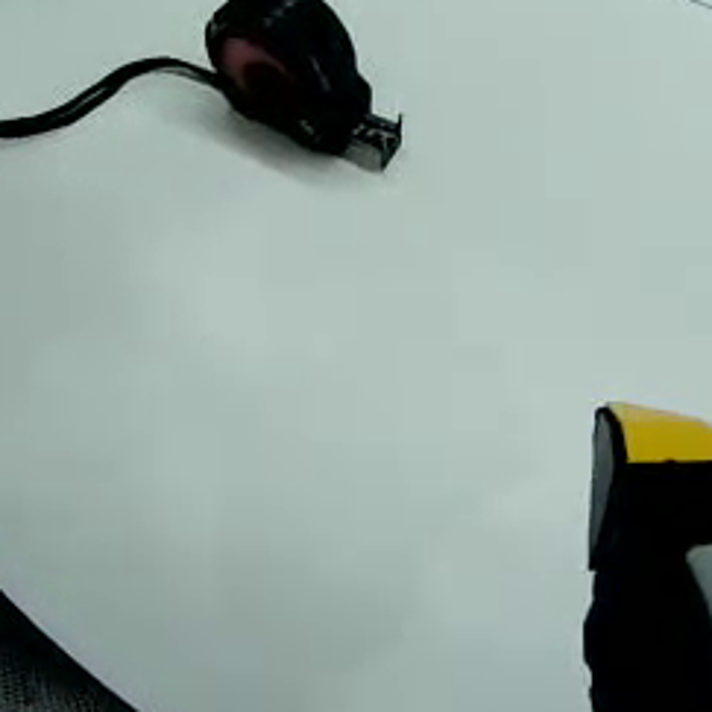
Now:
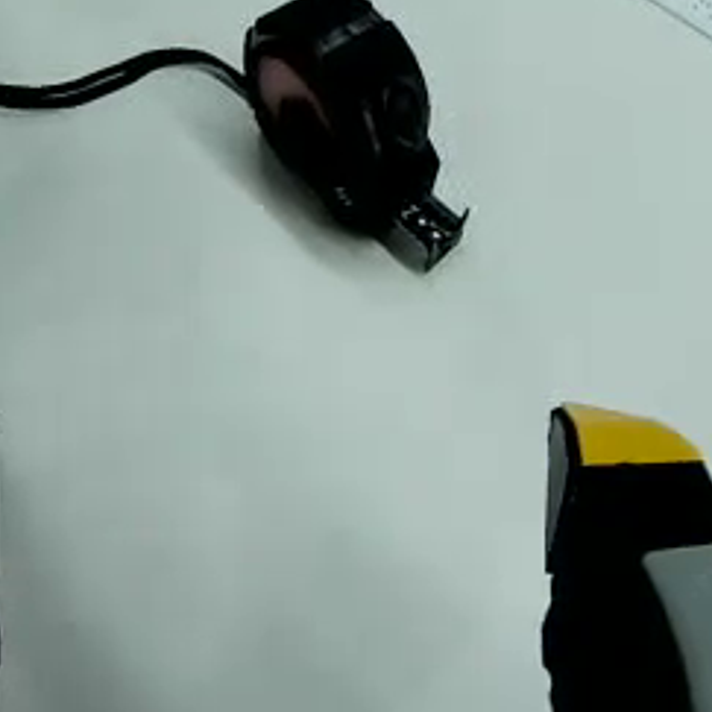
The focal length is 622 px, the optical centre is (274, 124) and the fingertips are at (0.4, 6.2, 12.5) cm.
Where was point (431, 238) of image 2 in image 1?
[381, 142]
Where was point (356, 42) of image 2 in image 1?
[291, 12]
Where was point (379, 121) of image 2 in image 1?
[323, 63]
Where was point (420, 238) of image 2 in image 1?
[373, 145]
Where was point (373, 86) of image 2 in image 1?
[313, 41]
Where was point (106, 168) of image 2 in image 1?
[111, 164]
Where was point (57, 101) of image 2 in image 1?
[56, 122]
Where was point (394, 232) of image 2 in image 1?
[350, 147]
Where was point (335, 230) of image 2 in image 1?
[306, 156]
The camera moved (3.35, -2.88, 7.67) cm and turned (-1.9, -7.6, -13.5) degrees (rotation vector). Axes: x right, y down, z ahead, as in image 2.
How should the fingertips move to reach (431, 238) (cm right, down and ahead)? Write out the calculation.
Match in image 1: (381, 142)
Lens distortion: small
Corrected for the turn = (381, 142) rotated by (1.9, 7.6, 13.5) degrees = (462, 157)
Parallax in y = 157 − 238 = -81 px
Pixels from centre = 157 − 124 = 33 px
Depth = (focal length × move down − pixels from centre × move ahead) ÷ parallax = (622 × (-2.88) − 33 × 7.67) ÷ (-81) = (-1791.36 − 253.11) ÷ (-81) = -2044.47 ÷ (-81) = 25.2 cm
Right of the camera ≈ 6.6 cm
Down from the camera ≈ 4.8 cm
From the fingertips = (right, down, depth) − fingertips = (6.6, 4.8, 25.2) − (0.4, 6.2, 12.5) = (6.2, -1.4, 12.7) cm
Between the fingers? no
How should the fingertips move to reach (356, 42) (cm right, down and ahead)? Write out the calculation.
Match in image 1: (291, 12)
Lens distortion: small
Corrected for the turn = (291, 12) rotated by (1.9, 7.6, 13.5) degrees = (403, 6)
Parallax in x = 403 − 356 = 47 px
Pixels from centre = 403 − 274 = 129 px
Depth = (focal length × move right − pixels from centre × move ahead) ÷ parallax = (622 × 3.35 − 129 × 7.67) ÷ 47 = (2083.7 − 989.43) ÷ 47 = 1094.27 ÷ 47 = 23.3 cm
Right of the camera = (x − centre x) × depth ÷ focal length = (356 − 274) × 23.3 ÷ 622 = 3.1 cm
Down from the camera = (y − centre y) × depth ÷ focal length = (42 − 124) × 23.3 ÷ 622 = -3.1 cm
From the fingertips = (right, down, depth) − fingertips = (3.1, -3.1, 23.3) − (0.4, 6.2, 12.5) = (2.7, -9.3, 10.8) cm
Between the fingers? no
